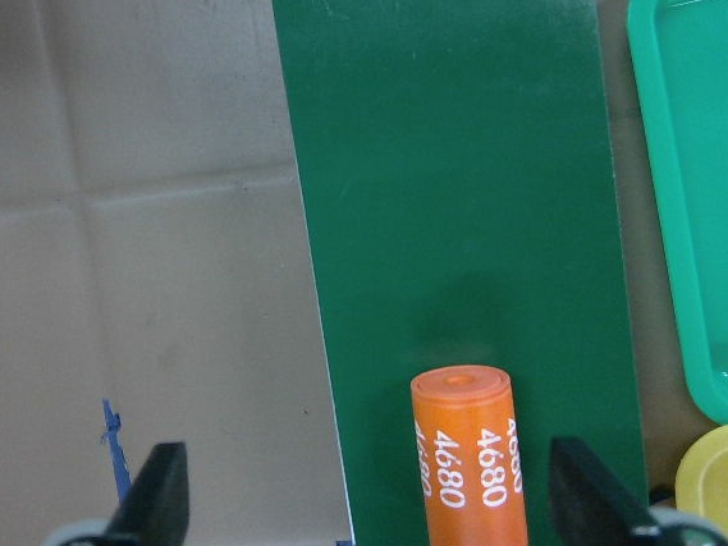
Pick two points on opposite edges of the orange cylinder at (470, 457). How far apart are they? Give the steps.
Real size ≈ 4.0 cm
Edge pixels: (420, 463), (519, 452)
Apparent size = √((519 − 420)² + (463 − 452)²) = 100 px
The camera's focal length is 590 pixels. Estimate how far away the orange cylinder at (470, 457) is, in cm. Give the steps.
Distance from the camera = focal length × real size / apparent size = 590 × 4.0 / 100 = 23.6 cm
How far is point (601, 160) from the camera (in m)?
0.276
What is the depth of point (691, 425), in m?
0.350
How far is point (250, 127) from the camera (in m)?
0.364
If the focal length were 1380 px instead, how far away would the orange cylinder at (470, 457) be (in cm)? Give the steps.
Distance from the camera = focal length × real size / apparent size = 1380 × 4.0 / 100 = 55.2 cm
